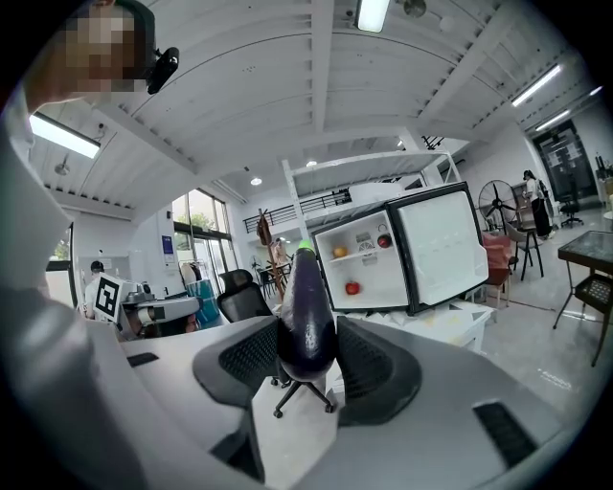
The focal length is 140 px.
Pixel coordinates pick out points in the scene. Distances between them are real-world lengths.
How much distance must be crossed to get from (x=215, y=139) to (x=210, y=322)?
3.364 meters

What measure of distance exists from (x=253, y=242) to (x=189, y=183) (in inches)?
182.28

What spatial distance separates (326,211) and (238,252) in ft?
18.325

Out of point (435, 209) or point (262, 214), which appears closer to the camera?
point (435, 209)

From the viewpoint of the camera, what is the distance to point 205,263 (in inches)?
159.58

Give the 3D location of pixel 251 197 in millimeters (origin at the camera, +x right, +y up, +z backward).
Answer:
(-2631, 2279, -6457)

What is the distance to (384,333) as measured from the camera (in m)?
0.073

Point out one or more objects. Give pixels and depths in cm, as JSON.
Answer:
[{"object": "single eggplant", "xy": [304, 315], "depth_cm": 10.4}]

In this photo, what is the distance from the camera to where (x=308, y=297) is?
11.6cm

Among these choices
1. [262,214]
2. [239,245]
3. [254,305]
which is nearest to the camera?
[254,305]

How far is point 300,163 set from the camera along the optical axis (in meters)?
4.371

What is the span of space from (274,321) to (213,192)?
261.35 inches

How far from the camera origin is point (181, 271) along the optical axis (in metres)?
2.828

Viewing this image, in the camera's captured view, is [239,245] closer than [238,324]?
No

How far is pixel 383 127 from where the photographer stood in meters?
1.682

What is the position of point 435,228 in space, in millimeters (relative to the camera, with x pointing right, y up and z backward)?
(491, 66, -444)

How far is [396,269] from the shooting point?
721mm

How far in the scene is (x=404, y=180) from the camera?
348.3 cm
